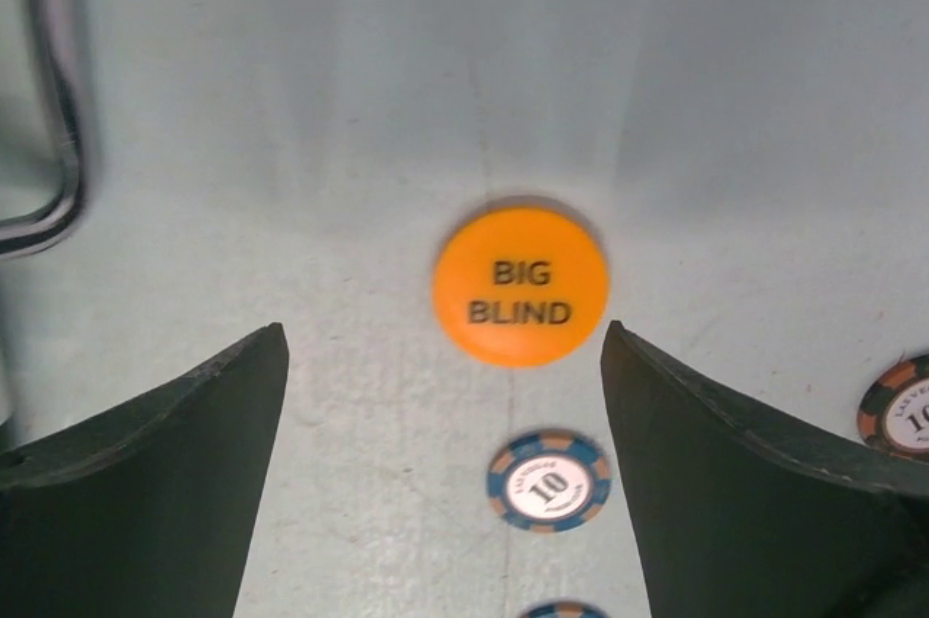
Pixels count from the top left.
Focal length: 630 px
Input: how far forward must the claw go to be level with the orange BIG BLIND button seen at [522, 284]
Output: 25 mm
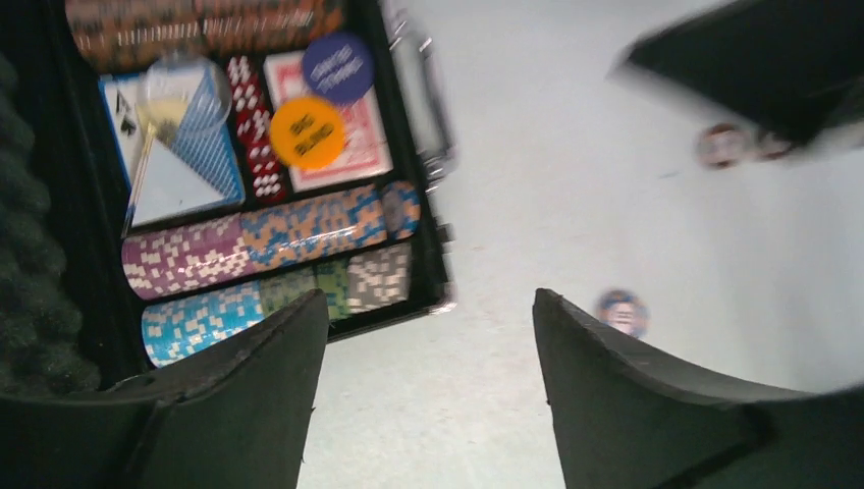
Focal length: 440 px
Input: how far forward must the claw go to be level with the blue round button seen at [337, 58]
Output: 206 mm
